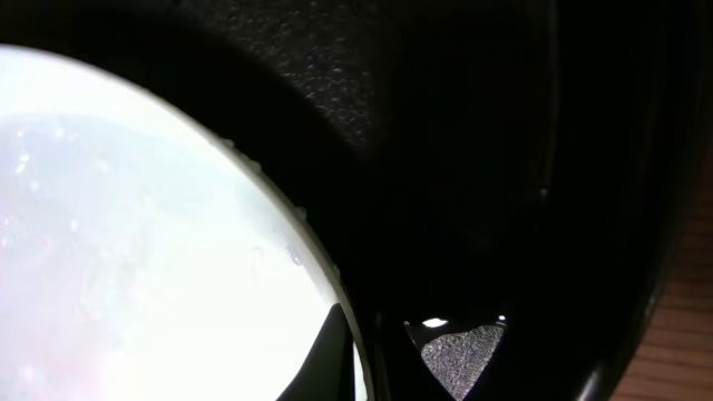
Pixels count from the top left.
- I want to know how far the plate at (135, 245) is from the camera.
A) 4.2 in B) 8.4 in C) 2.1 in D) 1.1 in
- A
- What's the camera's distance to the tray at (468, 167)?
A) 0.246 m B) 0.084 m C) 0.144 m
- B
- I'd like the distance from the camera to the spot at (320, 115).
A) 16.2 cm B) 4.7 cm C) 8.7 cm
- C
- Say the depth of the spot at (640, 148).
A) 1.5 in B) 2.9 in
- B
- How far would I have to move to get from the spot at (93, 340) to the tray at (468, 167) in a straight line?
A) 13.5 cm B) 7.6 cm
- A
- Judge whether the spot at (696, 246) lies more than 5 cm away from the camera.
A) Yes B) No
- A
